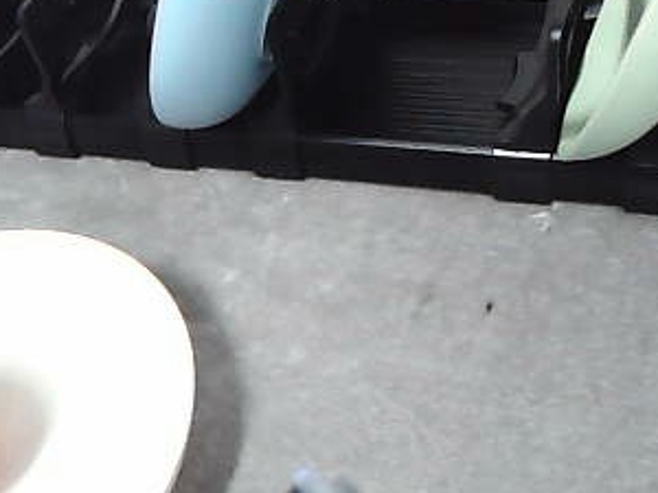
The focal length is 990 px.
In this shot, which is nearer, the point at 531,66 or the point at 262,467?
the point at 262,467

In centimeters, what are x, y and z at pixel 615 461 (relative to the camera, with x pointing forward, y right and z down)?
(31.6, 9.2, 6.9)

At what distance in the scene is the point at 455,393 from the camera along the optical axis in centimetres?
34.8

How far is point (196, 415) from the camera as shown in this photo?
367 millimetres

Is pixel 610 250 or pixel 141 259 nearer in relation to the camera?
pixel 610 250

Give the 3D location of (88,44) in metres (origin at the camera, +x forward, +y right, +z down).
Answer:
(0.513, -0.122, -0.103)

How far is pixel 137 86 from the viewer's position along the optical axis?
0.505 meters

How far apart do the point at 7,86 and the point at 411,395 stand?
28.5 cm

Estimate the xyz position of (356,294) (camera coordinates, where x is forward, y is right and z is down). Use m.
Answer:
(0.389, 0.011, 0.019)

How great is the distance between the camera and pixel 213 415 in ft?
1.197

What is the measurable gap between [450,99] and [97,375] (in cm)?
19.7

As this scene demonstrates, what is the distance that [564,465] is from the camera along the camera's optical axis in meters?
0.319

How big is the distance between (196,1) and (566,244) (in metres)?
0.165

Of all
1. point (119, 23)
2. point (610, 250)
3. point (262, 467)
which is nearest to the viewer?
point (262, 467)

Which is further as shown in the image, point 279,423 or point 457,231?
point 457,231

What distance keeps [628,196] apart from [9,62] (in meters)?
0.317

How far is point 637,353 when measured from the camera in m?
0.342

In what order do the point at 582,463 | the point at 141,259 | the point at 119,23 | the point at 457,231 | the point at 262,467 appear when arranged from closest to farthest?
the point at 582,463
the point at 262,467
the point at 457,231
the point at 141,259
the point at 119,23

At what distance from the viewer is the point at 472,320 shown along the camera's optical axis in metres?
0.367

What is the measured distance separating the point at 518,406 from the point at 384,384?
1.93 inches

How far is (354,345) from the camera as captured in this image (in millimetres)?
372

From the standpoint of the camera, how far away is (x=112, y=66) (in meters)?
0.512

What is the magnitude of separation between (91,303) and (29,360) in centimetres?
3.5
